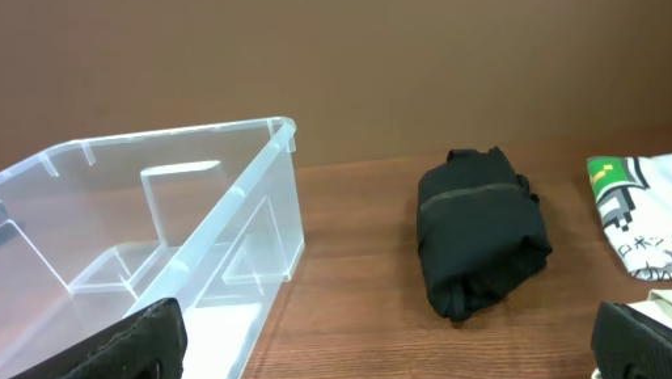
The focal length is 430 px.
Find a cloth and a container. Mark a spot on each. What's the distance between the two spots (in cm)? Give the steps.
Cloth: at (484, 243), depth ≈ 32.0 cm
Container: at (151, 217), depth ≈ 47.6 cm
Offset in the image plane ≈ 34.4 cm
Depth offset = 47.6 - 32.0 = 15.6 cm
Total distance = √(offset in the image plane² + depth offset²) = √(34.4² + 15.6²) = 37.8 cm
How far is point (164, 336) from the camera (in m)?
0.085
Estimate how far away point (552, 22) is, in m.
0.546
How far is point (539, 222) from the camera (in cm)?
33.8
